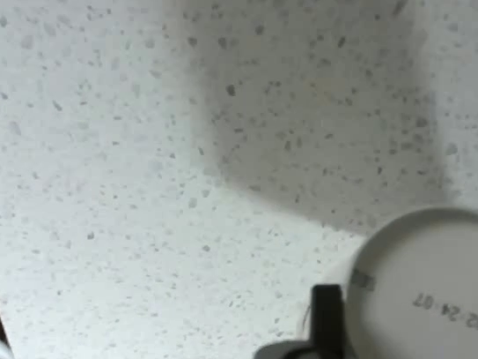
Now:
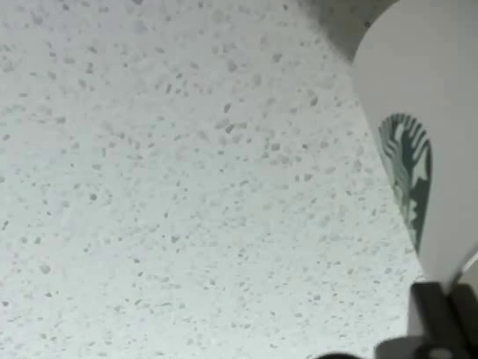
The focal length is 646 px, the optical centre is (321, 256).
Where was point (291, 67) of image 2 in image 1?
hidden
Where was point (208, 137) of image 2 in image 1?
[262, 336]
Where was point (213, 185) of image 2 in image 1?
out of view
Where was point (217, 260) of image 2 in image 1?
out of view
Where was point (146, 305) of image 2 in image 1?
out of view
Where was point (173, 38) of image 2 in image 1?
[233, 273]
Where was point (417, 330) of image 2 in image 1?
on the gripper
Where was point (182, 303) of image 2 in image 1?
out of view
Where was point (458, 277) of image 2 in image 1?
moved
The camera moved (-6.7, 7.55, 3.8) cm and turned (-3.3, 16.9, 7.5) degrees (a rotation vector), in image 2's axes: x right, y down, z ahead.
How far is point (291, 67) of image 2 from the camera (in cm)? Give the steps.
Match in image 1: hidden, so can't triangulate
Depth by eye: about 23.2 cm
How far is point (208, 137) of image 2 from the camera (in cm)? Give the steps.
Match in image 1: (262, 336)
Lens distortion: small
Without the rotation = (262, 336) rotated by (3.3, -16.9, -7.5) degrees = (70, 323)
Shift in y = 323 - 137 = 186 px
Pixels from centre = 323 - 256 = 67 px
Depth = (focal length * move down - pixels from centre * move ahead) / shift = (646 * 7.55 - 67 * 3.8) / 186 = (4877.3 - 254.6) / 186 = 4622.7 / 186 = 24.9 cm
